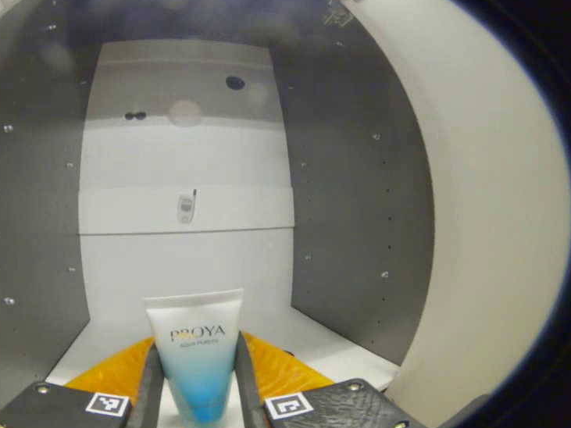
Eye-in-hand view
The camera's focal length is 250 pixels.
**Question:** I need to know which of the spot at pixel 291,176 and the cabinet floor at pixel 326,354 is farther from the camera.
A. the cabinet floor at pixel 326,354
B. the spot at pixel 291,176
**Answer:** B. the spot at pixel 291,176

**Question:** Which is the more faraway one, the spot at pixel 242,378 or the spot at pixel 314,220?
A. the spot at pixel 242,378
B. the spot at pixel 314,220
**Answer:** B. the spot at pixel 314,220

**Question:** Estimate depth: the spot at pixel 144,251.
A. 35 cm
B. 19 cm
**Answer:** A. 35 cm

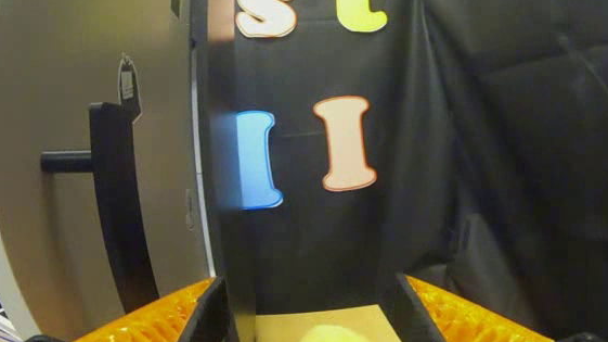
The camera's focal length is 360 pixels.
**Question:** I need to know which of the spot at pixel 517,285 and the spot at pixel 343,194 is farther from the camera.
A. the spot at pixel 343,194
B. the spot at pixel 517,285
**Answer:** A. the spot at pixel 343,194

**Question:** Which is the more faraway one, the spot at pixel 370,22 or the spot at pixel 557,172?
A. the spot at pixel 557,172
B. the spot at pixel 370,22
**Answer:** B. the spot at pixel 370,22

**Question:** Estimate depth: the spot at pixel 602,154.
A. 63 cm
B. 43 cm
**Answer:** B. 43 cm

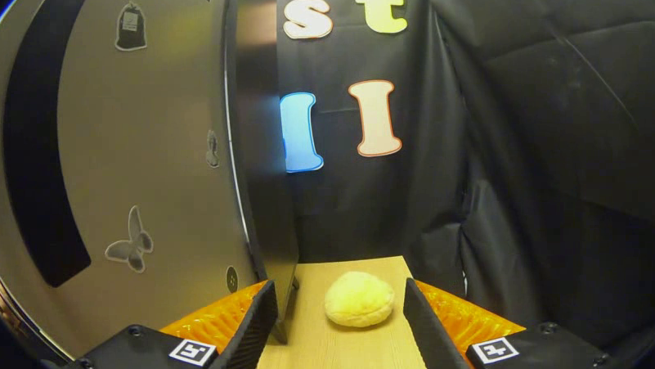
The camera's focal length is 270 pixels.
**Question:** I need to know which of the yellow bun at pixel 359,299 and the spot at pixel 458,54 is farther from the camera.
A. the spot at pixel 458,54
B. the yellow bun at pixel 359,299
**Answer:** A. the spot at pixel 458,54

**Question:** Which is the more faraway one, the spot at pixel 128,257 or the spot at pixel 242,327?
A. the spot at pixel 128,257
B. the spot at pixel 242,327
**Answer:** A. the spot at pixel 128,257

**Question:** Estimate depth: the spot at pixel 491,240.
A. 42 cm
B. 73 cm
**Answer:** B. 73 cm

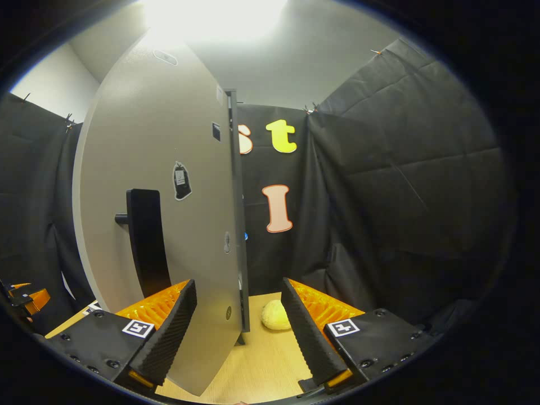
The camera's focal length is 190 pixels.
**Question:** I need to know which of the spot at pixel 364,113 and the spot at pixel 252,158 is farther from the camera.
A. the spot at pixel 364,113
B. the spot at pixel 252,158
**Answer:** B. the spot at pixel 252,158

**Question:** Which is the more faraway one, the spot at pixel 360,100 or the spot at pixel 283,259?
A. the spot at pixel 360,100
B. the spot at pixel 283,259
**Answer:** B. the spot at pixel 283,259

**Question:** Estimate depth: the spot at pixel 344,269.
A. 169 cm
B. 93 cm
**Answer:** B. 93 cm

